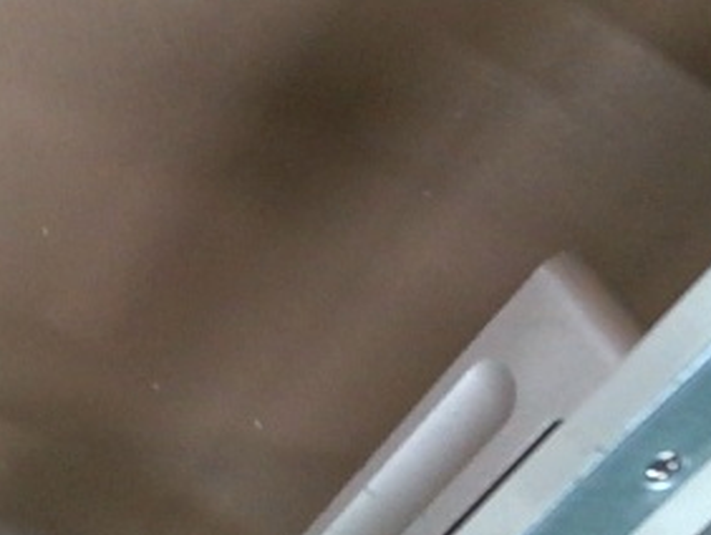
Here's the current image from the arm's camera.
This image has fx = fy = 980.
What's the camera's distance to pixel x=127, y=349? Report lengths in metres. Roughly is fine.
It's about 0.20 metres away.
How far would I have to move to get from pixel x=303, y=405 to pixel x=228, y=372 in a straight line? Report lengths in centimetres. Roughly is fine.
Best guess: 2 centimetres.
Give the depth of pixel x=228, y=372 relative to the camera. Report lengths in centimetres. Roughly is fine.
I'd estimate 21 centimetres.
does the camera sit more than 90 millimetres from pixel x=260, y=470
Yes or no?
Yes.
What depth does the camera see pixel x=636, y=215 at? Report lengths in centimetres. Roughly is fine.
That's 21 centimetres.
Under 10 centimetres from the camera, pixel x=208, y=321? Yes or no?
No.
